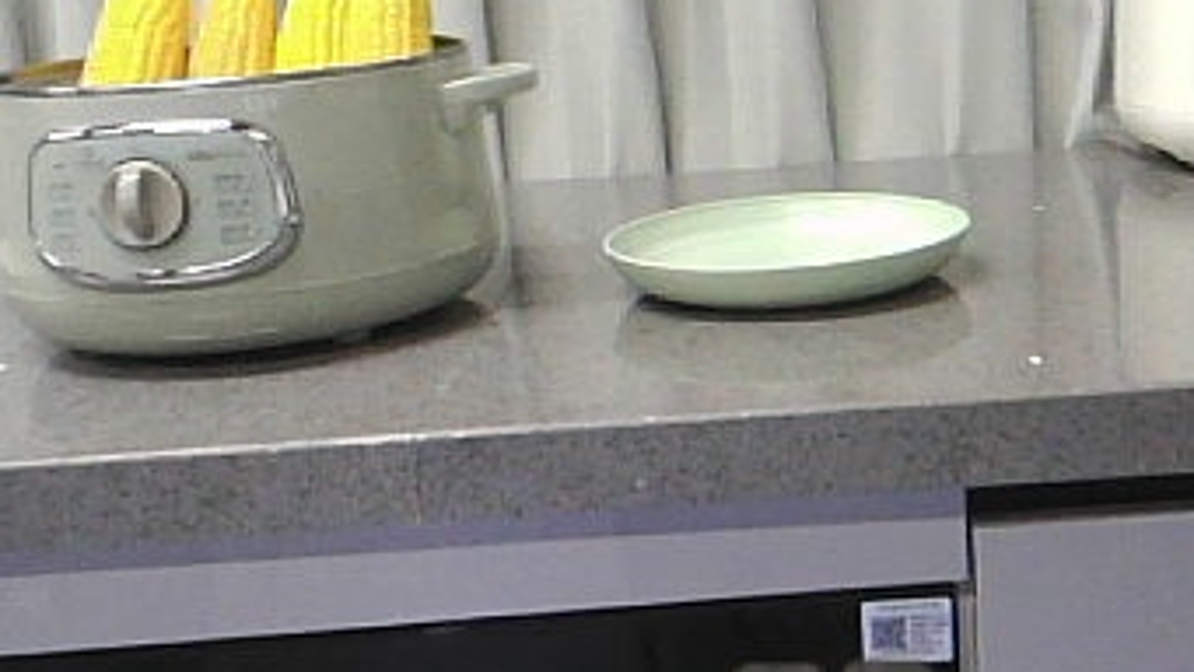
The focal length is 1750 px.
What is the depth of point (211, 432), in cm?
73.7
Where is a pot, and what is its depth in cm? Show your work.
Pixel: (180, 218)
Edges: (233, 79), (249, 348)
Size in the image = √((249 − 233)² + (348 − 79)²) = 269 px
True size ≈ 12.4 cm
Distance = focal length × true size ÷ size in the image = 1750 × 12.4 ÷ 269 = 80.7 cm
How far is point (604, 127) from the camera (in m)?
1.327
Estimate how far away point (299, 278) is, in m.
0.808
